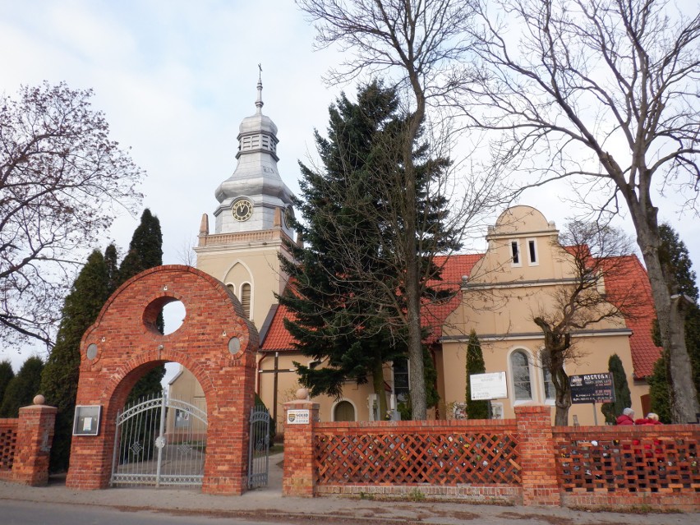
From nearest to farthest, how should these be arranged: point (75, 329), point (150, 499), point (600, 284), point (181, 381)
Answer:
point (150, 499)
point (75, 329)
point (600, 284)
point (181, 381)

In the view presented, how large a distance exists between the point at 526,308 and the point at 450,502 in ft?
38.9

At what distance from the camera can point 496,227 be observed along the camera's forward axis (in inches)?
627

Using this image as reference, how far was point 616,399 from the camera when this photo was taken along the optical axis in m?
17.8

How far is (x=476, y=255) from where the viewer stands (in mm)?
25500

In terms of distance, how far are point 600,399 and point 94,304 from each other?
13.9 metres

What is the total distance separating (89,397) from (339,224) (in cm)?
735

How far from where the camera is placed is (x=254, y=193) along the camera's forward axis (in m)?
36.0

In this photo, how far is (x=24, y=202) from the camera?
15109 millimetres

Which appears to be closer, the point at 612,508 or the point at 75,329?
the point at 612,508

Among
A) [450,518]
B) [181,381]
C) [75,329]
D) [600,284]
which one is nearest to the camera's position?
[450,518]

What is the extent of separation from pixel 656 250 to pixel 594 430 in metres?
4.13

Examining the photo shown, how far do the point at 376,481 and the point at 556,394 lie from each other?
6.35 metres

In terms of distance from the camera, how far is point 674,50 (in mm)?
11680

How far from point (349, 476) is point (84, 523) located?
458 cm

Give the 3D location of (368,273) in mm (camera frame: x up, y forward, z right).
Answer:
(-250, 12773, 433)

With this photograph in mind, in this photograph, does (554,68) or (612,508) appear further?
(554,68)

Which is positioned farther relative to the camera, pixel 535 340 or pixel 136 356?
pixel 535 340

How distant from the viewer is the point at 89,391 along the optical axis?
39.2 ft

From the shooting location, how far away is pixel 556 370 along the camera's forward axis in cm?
1446

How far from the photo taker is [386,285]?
44.4 ft

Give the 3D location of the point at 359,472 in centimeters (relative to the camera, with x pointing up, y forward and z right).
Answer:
(-407, 1055, 18)

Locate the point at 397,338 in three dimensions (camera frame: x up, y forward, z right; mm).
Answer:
(-2141, 15445, 1338)
